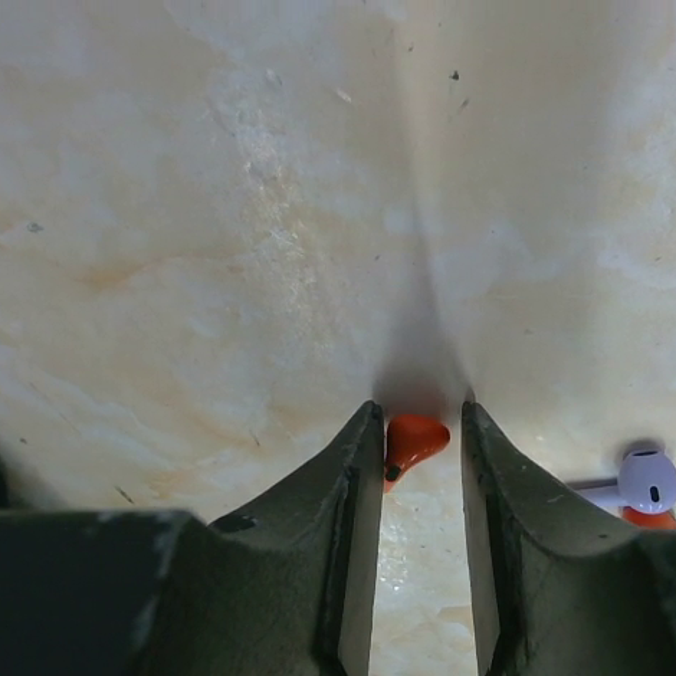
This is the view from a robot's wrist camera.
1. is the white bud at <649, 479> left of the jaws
Nope
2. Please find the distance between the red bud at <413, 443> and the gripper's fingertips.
About 0.007 m.
